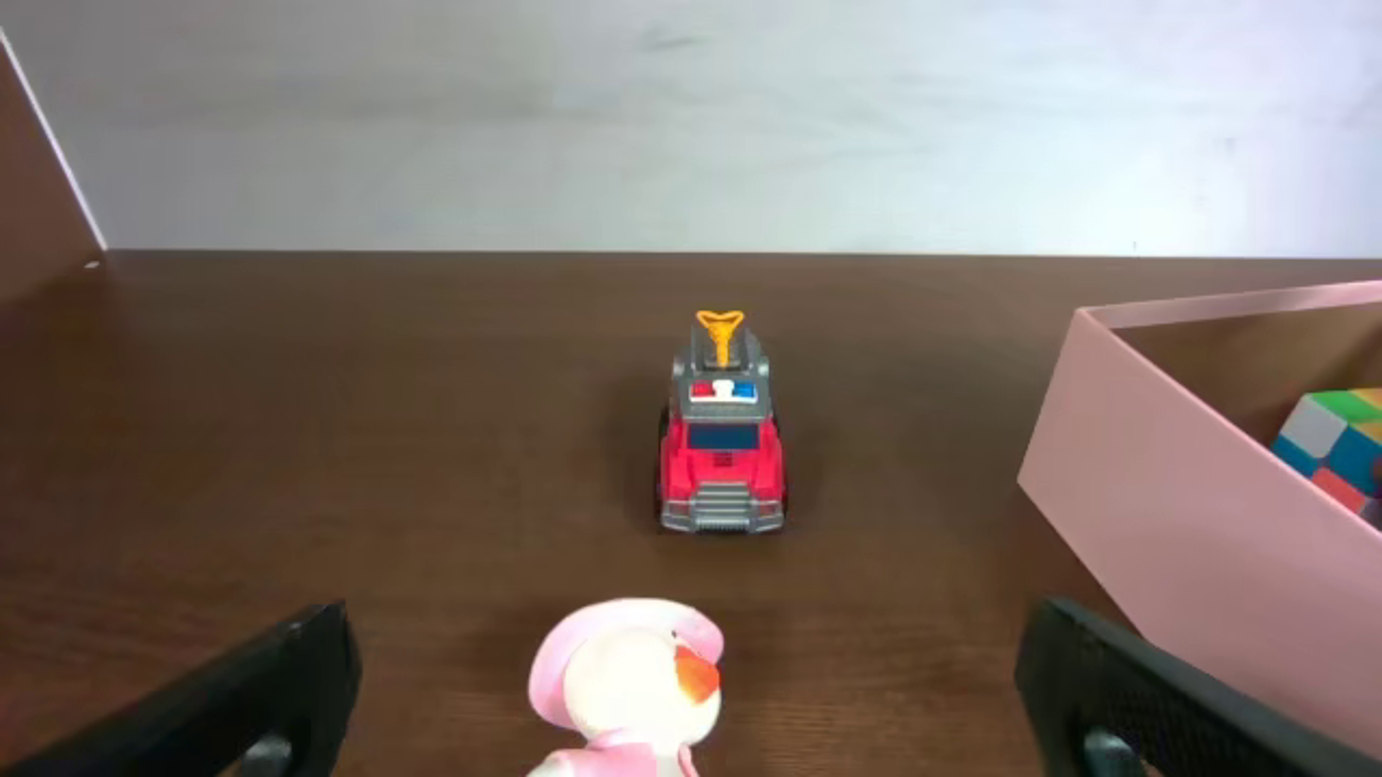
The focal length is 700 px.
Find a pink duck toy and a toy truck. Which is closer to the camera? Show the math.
Pink duck toy: pixel (627, 676), depth ≈ 22.9 cm
Toy truck: pixel (722, 471), depth ≈ 32.5 cm
Depths: 22.9 < 32.5
Answer: pink duck toy
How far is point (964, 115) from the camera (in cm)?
55.9
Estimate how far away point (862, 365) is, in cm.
46.9
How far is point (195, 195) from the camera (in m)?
0.62
